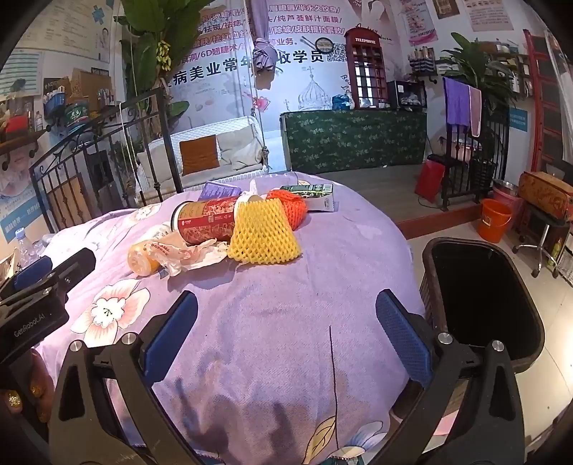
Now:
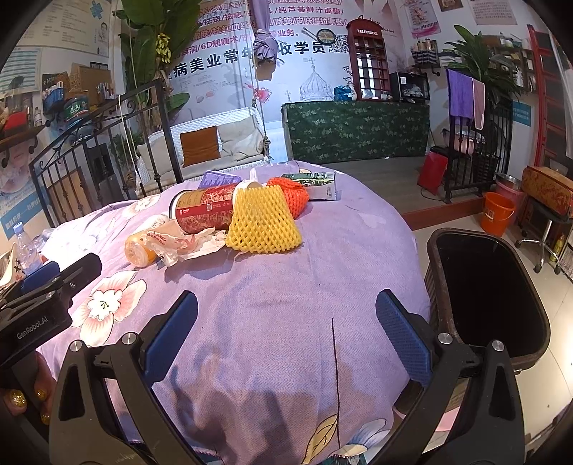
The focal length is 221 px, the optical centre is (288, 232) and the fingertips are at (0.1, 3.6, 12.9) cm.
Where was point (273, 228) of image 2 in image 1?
[273, 240]
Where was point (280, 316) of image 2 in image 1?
[280, 324]
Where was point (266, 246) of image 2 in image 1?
[266, 257]
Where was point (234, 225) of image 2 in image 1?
[235, 237]
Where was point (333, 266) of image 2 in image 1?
[331, 276]
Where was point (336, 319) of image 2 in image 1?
[333, 326]
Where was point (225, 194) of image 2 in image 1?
[226, 206]
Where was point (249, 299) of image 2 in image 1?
[250, 308]
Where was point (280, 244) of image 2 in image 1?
[280, 255]
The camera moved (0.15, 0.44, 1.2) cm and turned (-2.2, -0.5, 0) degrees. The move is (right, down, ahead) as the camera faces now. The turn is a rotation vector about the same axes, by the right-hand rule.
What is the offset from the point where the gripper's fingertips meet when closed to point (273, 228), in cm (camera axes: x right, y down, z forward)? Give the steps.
In image 1: (273, 240)
Lens distortion: small
Without the rotation = (273, 240) rotated by (2.2, 0.5, 0) degrees = (275, 232)
Shift in y = 232 - 228 = 4 px, too small to triangulate
Depth by eye ≈ 29.1 cm
Right of the camera = (x - centre x) * depth / focal length = (273 - 288) * 29.1 / 221 = -2.0 cm
Down from the camera = (y - centre y) * depth / focal length = (228 - 232) * 29.1 / 221 = -0.5 cm
Offset = (right, down, depth) - fingertips = (-2.0, -0.5, 29.1) - (0.1, 3.6, 12.9) = (-2.1, -4.1, 16.2) cm
Is that point where the fingertips would close? no
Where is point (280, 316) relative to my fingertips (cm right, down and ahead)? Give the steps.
In image 1: (280, 324)
Lens distortion: small
Without the rotation = (280, 324) rotated by (2.2, 0.5, 0) degrees = (282, 314)
Shift in x = 282 - 280 = 2 px, too small to triangulate
Depth by eye ≈ 20.6 cm
Right of the camera ≈ -0.8 cm
Down from the camera ≈ 8.3 cm
Offset = (right, down, depth) - fingertips = (-0.8, 8.3, 20.6) - (0.1, 3.6, 12.9) = (-0.9, 4.7, 7.7) cm
Is that point where the fingertips would close? no
